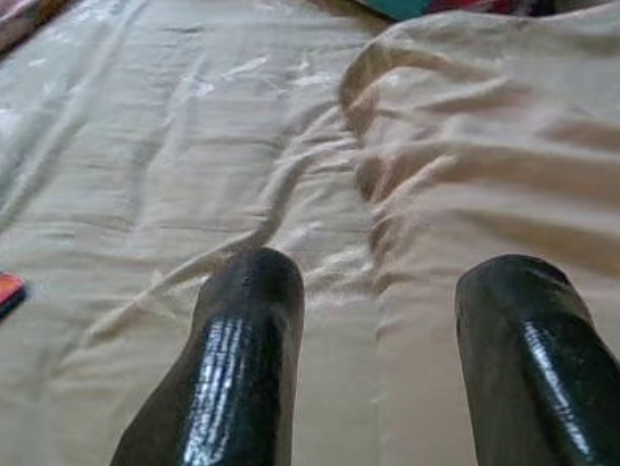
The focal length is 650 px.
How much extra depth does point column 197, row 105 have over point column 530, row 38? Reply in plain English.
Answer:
The distance from the camera to point column 197, row 105 minus the distance to point column 530, row 38 comes out to 0.171 m.
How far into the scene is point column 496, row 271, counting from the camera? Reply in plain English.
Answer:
Measured from the camera, point column 496, row 271 is 0.106 m away.
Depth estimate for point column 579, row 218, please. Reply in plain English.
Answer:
Point column 579, row 218 appears at a camera distance of 0.411 m.
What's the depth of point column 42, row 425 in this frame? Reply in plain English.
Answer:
The distance between the camera and point column 42, row 425 comes out to 0.454 m.
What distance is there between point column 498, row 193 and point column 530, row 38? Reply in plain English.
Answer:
The vector from point column 498, row 193 to point column 530, row 38 has a length of 0.249 m.
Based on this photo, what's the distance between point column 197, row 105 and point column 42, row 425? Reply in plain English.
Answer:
Measured point to point, point column 197, row 105 and point column 42, row 425 are 0.446 m apart.
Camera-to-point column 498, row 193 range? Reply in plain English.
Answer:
From the lens, point column 498, row 193 is about 0.445 m away.
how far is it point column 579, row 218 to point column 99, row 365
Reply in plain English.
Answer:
Going straight from point column 579, row 218 to point column 99, row 365 covers 0.365 m.
